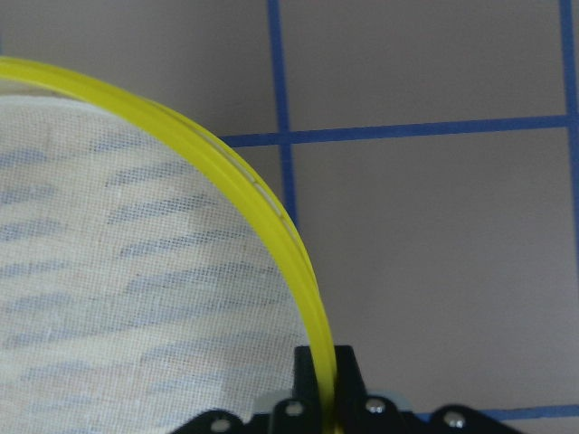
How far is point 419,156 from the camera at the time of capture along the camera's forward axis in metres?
0.335

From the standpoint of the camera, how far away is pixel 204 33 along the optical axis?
338mm

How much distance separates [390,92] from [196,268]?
0.241 meters

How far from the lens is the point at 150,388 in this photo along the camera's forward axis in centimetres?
16.1

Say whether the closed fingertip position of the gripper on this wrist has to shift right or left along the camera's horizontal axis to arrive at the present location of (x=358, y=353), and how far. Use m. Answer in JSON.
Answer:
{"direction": "right", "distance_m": 0.040}

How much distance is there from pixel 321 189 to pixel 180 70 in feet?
0.493

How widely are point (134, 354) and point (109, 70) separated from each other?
0.264 metres

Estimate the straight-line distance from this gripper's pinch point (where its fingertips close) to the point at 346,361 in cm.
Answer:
2.1

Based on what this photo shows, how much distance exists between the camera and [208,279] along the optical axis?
159 millimetres

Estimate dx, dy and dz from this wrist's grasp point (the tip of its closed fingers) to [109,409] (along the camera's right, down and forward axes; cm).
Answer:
(-8.3, 1.6, 0.3)

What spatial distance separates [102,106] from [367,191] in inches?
9.58

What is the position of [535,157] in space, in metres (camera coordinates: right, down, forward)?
(0.193, -0.045, 0.335)

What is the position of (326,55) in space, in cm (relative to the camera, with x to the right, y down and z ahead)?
(2.5, -12.8, 33.6)

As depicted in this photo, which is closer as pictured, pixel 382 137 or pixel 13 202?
pixel 13 202

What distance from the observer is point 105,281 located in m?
0.159

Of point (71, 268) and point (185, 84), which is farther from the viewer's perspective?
point (185, 84)

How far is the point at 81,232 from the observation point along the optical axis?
15.7 centimetres

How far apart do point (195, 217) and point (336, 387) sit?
0.250ft

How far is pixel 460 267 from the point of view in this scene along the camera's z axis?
0.336 metres

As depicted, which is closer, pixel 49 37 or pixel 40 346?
pixel 40 346

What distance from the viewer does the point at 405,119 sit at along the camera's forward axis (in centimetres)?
33.5

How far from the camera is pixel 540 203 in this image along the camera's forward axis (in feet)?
1.100

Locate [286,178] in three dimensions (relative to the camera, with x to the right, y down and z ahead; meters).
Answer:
(-0.007, -0.029, 0.337)

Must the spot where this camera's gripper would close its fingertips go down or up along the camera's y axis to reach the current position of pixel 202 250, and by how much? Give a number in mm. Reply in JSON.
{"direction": "up", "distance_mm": 46}

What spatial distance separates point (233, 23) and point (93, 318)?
26.5cm
